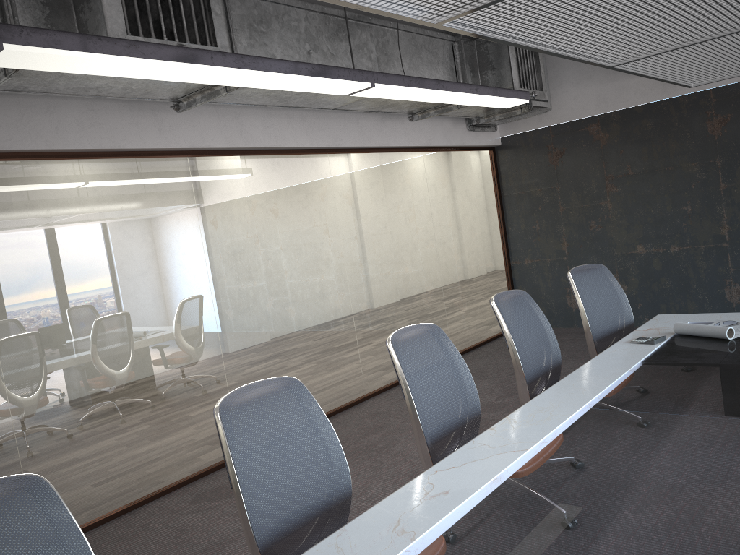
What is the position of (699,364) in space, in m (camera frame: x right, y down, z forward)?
(1.63, 0.43, 3.16)

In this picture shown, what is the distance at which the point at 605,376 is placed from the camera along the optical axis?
3.18 m

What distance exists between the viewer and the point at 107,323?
14.2 ft

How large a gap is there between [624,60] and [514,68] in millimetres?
2750

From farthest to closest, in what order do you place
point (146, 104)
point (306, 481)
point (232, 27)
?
point (146, 104) > point (232, 27) > point (306, 481)

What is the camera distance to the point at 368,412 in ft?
19.1

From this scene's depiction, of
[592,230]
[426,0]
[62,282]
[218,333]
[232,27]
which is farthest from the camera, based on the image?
[592,230]

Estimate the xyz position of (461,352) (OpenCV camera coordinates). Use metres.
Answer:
(1.07, 0.88, 7.51)

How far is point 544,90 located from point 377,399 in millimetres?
3465

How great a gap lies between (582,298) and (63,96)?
362cm

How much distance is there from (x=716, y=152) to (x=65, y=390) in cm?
655

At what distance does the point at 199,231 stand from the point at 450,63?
107 inches

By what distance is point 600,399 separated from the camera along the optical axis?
287 centimetres

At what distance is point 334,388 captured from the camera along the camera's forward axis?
5926 millimetres

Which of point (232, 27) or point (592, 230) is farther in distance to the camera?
point (592, 230)

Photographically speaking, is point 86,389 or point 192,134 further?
point 192,134

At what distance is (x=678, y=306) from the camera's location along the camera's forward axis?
726 cm

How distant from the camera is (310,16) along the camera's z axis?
4471 mm

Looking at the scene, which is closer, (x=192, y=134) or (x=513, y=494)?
(x=513, y=494)

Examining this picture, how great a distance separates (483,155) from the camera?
324 inches

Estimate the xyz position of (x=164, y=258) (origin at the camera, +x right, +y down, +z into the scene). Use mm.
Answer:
(-1504, -140, 4689)

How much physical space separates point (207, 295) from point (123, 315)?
698 millimetres

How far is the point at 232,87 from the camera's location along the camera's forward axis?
3.92 m
